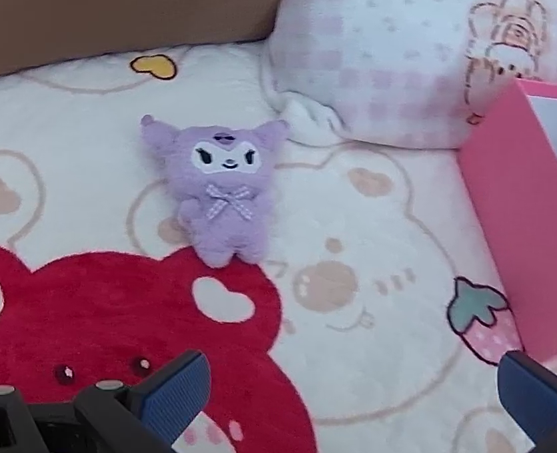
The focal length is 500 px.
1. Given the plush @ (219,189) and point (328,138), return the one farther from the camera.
point (328,138)
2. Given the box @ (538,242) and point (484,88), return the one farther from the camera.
point (484,88)
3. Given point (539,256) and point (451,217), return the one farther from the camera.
point (451,217)
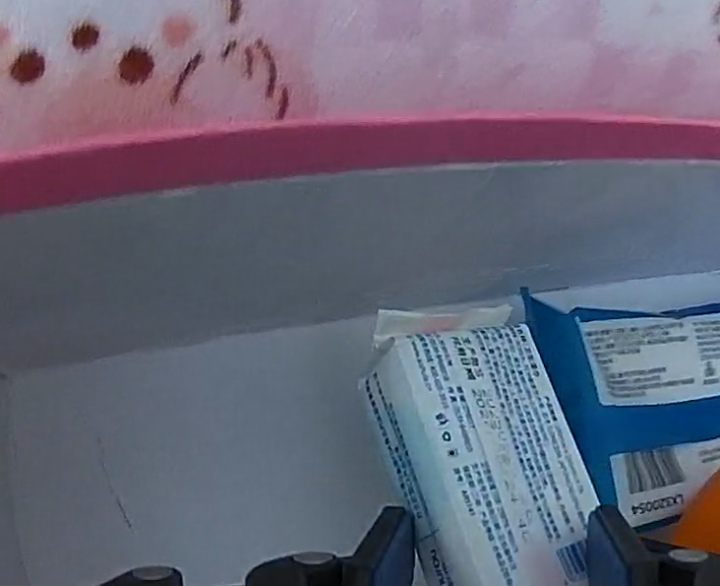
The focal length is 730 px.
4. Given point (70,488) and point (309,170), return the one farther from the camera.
point (70,488)
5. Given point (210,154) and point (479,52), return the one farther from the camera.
point (479,52)
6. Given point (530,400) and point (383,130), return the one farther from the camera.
point (530,400)
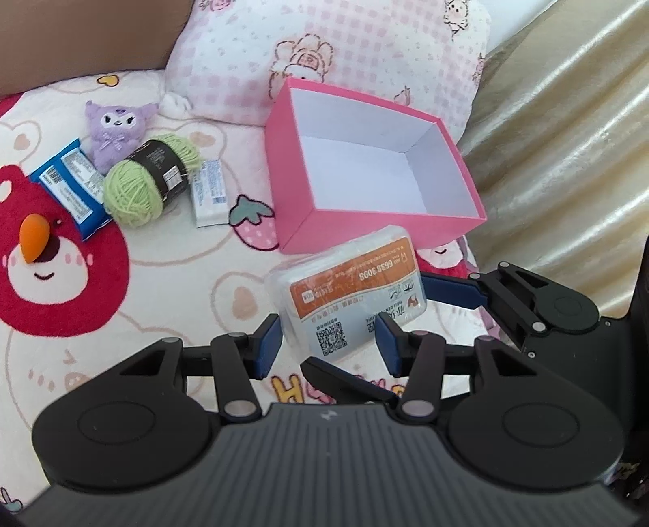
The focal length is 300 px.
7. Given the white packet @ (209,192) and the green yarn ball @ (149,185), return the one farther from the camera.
white packet
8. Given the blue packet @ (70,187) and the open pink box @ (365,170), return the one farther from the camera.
open pink box
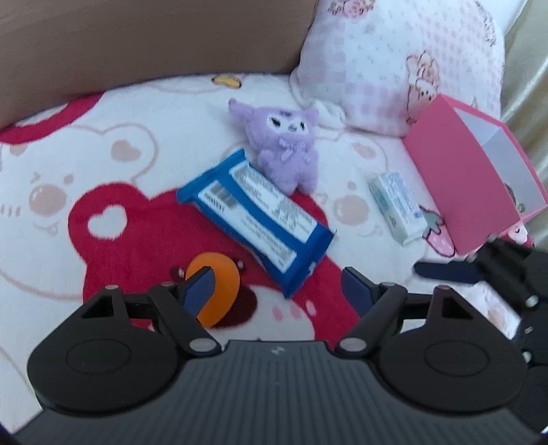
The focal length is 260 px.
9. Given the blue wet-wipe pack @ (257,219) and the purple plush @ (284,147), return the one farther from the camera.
purple plush
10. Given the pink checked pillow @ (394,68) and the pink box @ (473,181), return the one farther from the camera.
pink checked pillow
